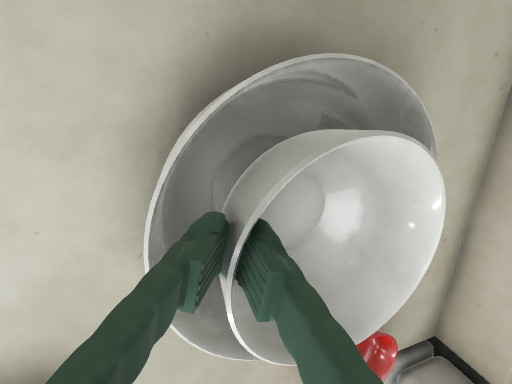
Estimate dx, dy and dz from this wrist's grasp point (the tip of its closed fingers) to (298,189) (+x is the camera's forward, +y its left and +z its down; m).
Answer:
(0.059, -0.041, -0.027)

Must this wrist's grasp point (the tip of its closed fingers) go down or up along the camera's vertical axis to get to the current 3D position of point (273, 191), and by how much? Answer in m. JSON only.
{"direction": "up", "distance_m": 0.026}

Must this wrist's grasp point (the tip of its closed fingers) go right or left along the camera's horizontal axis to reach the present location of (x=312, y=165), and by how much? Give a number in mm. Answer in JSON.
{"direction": "right", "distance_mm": 49}

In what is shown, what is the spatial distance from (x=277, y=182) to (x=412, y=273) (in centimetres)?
13.3

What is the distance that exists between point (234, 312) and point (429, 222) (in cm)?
13.1

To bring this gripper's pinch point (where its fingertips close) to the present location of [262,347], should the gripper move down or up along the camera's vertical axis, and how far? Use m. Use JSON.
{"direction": "down", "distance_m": 0.057}

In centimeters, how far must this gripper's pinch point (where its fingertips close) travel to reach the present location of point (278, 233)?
7.2

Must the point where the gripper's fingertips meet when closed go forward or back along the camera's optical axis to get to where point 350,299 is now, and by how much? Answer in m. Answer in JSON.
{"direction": "forward", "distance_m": 0.063}

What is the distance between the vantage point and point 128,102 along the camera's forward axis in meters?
0.21

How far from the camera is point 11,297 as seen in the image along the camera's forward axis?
0.748 feet

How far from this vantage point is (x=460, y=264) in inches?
17.08

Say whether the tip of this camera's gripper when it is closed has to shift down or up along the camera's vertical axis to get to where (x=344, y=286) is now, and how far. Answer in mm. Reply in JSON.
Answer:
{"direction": "down", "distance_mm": 40}

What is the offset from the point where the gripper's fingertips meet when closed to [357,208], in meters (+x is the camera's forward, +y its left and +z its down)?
(0.072, -0.084, -0.014)

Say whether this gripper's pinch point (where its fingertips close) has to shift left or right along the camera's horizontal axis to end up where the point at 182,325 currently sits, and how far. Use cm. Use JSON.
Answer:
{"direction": "left", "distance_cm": 3.0}

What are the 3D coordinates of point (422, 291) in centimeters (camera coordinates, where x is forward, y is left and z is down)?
(43.3, -20.5, 12.3)

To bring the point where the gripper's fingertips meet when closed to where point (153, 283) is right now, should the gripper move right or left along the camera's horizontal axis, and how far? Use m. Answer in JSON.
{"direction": "left", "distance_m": 0.021}

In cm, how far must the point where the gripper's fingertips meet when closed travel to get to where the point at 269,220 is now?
6.3

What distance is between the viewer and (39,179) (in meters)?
0.21

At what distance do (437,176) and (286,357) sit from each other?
130 millimetres

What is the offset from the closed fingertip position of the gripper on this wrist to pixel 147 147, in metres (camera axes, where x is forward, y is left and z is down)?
(0.053, 0.058, -0.054)
